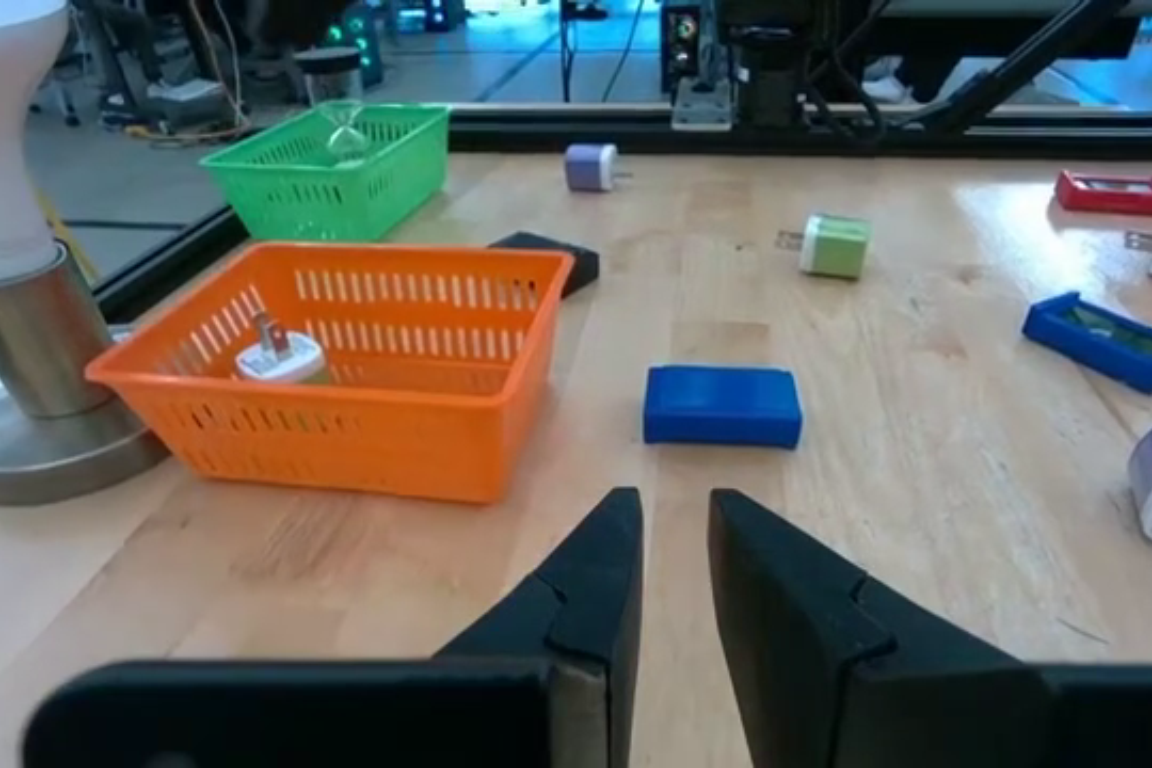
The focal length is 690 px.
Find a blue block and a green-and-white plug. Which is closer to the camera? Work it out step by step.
Blue block: pixel (724, 406), depth: about 27.5 cm
Green-and-white plug: pixel (837, 244), depth: about 38.3 cm
Compare the depths: 27.5 < 38.3
Closer: blue block
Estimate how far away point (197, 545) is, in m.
0.244
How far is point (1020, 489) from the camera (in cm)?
25.5
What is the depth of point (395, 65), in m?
4.286
